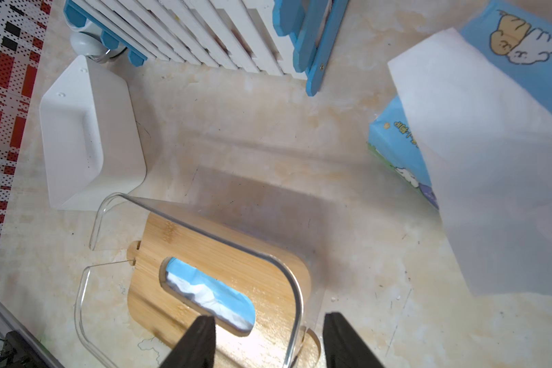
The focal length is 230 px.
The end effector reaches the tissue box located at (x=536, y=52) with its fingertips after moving 15.0 cm to the right, 10.1 cm up and 8.9 cm forward.
